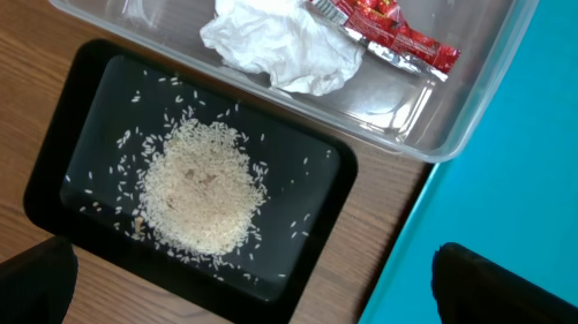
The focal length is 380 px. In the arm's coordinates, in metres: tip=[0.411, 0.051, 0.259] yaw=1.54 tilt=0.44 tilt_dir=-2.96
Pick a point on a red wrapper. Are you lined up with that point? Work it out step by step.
Red wrapper: at (376, 9)
Going straight down, the gripper lands at: (282, 155)
Error right in the image ≈ 0.078 m
Error up in the image ≈ 0.126 m
Image right, in the arm's axes = (cos(yaw), sin(yaw)) = (cos(1.54), sin(1.54)) = (0.031, 1.000)
Image up, in the arm's axes = (-sin(yaw), cos(yaw)) = (-1.000, 0.031)
Move = error right × image right + error up × image up = 0.078 × (0.031, 1.000) + 0.126 × (-1.000, 0.031) = (-0.124, 0.082) m
New position = tip + move = (0.411, 0.051) + (-0.124, 0.082) = (0.287, 0.133) m
Length of the move = √((-0.124)² + 0.082²) = 0.149 m
Lined up (within 0.02 m)? 0.149 ≥ 0.02, so no
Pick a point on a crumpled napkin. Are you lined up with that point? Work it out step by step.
Crumpled napkin: at (267, 27)
Going straight down, the gripper lands at: (282, 155)
Error right in the image ≈ -0.015 m
Error up in the image ≈ 0.116 m
Image right, in the arm's axes = (cos(yaw), sin(yaw)) = (cos(1.54), sin(1.54)) = (0.031, 1.000)
Image up, in the arm's axes = (-sin(yaw), cos(yaw)) = (-1.000, 0.031)
Move = error right × image right + error up × image up = -0.015 × (0.031, 1.000) + 0.116 × (-1.000, 0.031) = (-0.116, -0.011) m
New position = tip + move = (0.411, 0.051) + (-0.116, -0.011) = (0.295, 0.040) m
Length of the move = √((-0.116)² + (-0.011)²) = 0.117 m
Lined up (within 0.02 m)? 0.117 ≥ 0.02, so no
